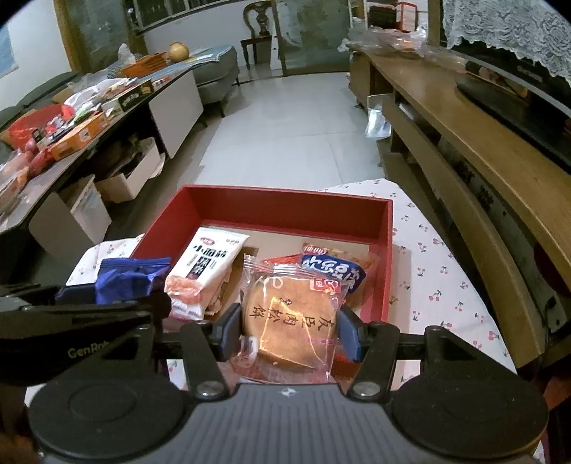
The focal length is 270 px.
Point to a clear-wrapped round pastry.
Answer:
[291,321]

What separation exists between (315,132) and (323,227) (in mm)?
986

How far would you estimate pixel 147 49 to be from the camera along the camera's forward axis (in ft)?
8.201

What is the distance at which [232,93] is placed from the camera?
1.884 m

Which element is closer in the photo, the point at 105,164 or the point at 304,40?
the point at 105,164

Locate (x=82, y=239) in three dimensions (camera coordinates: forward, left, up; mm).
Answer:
(485, 478, 22)

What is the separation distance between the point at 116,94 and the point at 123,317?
1072 mm

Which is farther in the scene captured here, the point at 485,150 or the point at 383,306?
the point at 485,150

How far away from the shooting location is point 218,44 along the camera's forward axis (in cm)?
258.4

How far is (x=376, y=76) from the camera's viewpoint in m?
0.880

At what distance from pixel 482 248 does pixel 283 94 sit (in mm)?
1788

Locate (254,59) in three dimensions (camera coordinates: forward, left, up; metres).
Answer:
(2.590, 0.394, 2.279)

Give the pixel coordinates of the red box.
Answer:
[285,201]

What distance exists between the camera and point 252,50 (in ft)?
8.298

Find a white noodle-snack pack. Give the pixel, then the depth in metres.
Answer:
[207,271], 0.284 metres

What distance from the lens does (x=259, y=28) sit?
8.098 feet

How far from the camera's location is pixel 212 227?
0.388 meters

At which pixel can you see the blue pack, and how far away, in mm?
(129, 278), 166 mm

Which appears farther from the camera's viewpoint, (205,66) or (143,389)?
(205,66)

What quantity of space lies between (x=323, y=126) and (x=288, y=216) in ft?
3.425

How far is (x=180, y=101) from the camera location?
1.037m
